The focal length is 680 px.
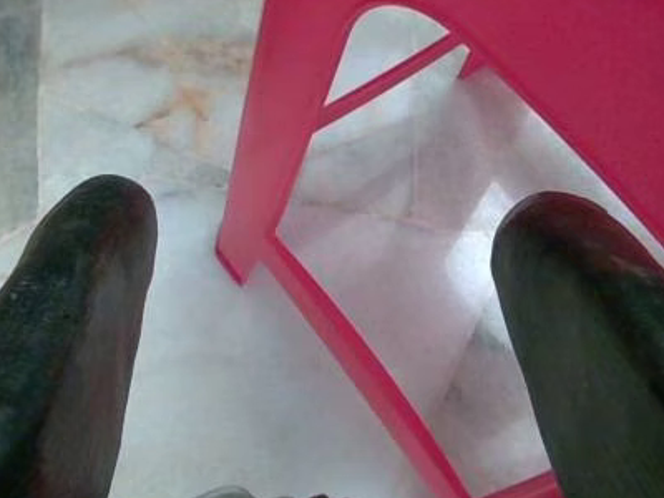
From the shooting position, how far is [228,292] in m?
0.56

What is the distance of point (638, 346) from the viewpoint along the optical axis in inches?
2.69

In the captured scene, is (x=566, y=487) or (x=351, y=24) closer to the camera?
(x=566, y=487)

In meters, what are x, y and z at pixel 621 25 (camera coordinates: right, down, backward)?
(0.065, -0.050, -0.151)

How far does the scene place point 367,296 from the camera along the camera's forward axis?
1.928ft

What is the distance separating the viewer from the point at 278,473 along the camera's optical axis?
1.712 ft

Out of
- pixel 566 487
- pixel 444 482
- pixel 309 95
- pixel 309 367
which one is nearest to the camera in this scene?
pixel 566 487

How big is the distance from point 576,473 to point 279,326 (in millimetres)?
483

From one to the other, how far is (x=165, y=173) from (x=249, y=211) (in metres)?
0.18

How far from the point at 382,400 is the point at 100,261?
0.39 metres

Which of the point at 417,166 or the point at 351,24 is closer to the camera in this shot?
the point at 351,24

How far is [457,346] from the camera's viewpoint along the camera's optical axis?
578mm

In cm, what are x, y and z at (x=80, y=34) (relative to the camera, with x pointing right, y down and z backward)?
(-25.3, -21.7, -64.1)

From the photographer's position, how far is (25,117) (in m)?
0.60

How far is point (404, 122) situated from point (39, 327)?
61.0cm

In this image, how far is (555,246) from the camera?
8.8 centimetres

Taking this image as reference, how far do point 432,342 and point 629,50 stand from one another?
0.44 meters

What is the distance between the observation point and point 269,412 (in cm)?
53.6

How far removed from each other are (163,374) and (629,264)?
1.639ft

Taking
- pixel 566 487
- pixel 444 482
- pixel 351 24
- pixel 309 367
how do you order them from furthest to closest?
pixel 309 367 > pixel 444 482 > pixel 351 24 > pixel 566 487

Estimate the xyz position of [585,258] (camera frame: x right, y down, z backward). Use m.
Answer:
(0.030, 0.001, -0.082)

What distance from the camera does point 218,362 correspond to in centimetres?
54.5

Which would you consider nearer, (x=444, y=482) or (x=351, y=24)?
(x=351, y=24)
